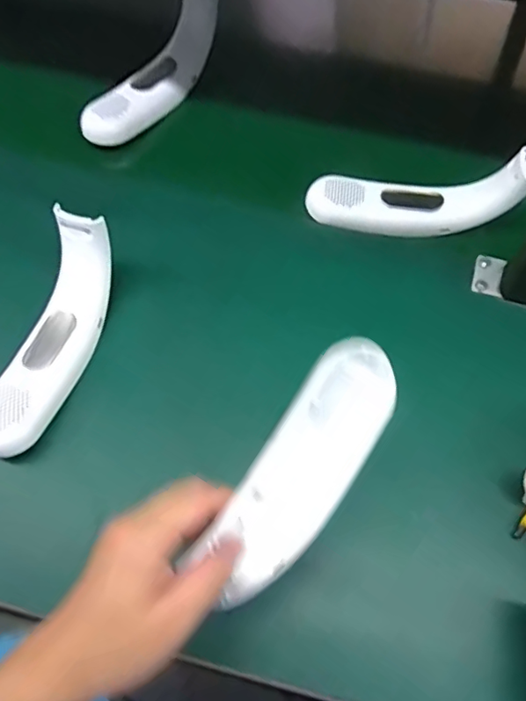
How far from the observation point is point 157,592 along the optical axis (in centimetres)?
23.9

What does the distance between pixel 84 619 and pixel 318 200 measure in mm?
397

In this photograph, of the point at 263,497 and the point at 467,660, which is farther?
the point at 467,660

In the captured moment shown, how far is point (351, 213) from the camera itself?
1.584ft

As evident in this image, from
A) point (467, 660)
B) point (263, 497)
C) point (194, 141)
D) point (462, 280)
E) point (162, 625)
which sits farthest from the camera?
point (194, 141)

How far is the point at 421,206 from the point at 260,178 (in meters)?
0.192

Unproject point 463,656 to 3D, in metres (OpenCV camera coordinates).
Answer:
(0.159, 0.242, 0.341)

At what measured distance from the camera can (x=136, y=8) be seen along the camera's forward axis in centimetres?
120.6

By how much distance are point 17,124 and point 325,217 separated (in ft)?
1.191

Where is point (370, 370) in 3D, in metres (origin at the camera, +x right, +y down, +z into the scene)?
(0.062, 0.012, 0.277)

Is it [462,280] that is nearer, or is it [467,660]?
[467,660]

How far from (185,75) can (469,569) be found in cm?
58.1

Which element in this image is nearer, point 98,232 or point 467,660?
point 467,660

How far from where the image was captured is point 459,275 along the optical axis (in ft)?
1.500

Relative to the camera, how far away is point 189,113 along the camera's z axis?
609mm

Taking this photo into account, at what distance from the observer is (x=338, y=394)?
274mm

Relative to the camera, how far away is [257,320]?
720mm

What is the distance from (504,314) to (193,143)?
1.250 feet

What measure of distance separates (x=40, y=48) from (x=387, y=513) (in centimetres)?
129.2

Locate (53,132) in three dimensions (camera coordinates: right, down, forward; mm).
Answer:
(-216, -222, 609)

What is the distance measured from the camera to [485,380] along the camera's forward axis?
41.9cm

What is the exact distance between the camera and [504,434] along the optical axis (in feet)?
1.293

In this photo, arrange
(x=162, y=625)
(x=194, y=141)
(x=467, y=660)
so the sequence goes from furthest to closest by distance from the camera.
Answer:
1. (x=194, y=141)
2. (x=467, y=660)
3. (x=162, y=625)
